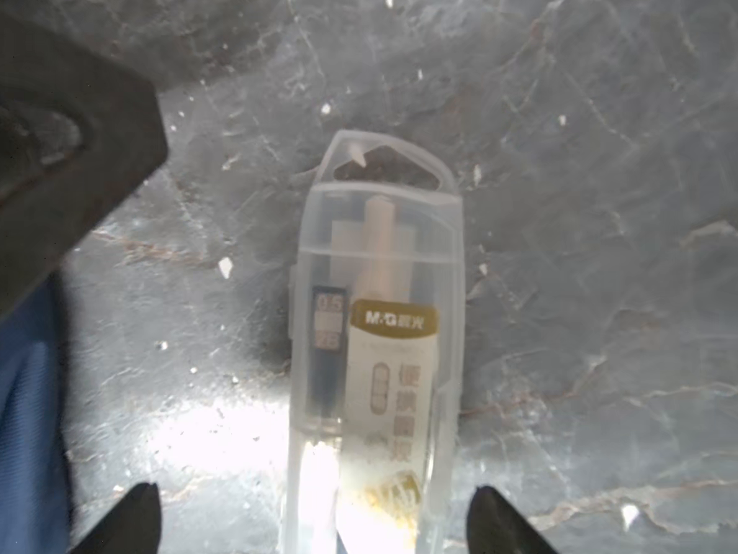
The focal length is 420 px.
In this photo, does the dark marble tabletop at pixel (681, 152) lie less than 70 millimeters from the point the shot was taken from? no
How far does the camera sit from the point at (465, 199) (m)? roughly 0.12 meters
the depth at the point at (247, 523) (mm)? roughly 138 millimeters
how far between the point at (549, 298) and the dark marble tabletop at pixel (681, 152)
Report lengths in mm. roughly 47 millimeters
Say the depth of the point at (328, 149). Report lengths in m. roughly 0.12 meters
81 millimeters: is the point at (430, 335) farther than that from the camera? yes
